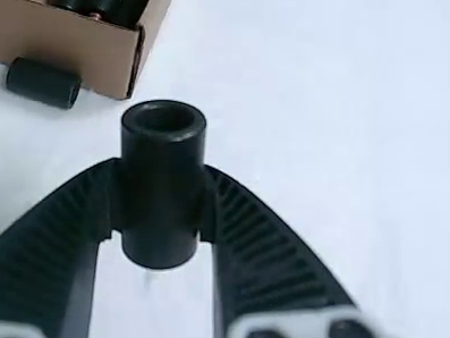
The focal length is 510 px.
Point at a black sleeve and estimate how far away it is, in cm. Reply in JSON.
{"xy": [162, 180], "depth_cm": 12.0}
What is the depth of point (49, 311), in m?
0.083
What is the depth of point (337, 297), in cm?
8.6
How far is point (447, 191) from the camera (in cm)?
27.6
